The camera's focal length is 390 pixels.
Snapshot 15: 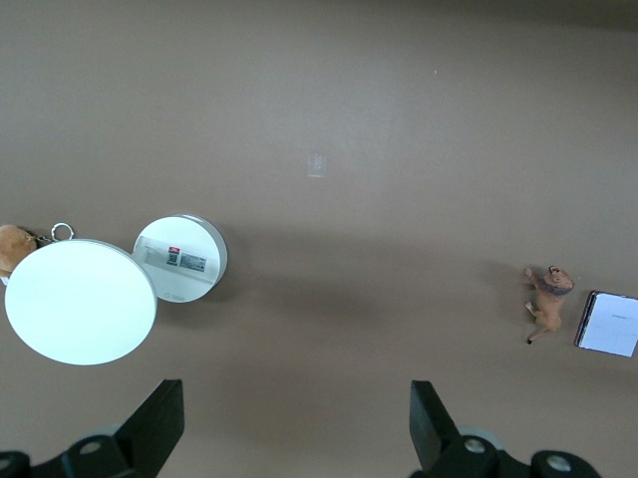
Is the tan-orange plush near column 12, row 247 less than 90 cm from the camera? yep
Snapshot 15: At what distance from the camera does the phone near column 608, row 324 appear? ~55.2 cm
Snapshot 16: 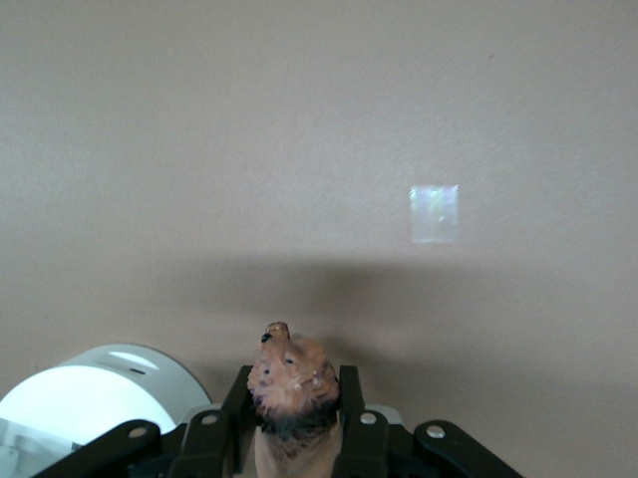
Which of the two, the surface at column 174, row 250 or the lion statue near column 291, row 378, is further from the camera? the surface at column 174, row 250
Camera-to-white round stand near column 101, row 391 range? ~19.0 cm
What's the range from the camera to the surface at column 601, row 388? ~20.2 cm
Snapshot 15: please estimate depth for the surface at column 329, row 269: ~54.7 cm
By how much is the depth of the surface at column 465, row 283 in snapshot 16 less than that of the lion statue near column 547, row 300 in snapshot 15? 29.7 cm
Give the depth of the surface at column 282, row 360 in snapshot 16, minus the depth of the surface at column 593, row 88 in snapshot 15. -36.7 cm
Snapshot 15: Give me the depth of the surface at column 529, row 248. ~54.0 cm
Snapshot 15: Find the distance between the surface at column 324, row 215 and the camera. ~53.4 cm
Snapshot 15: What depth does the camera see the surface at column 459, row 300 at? ~55.4 cm
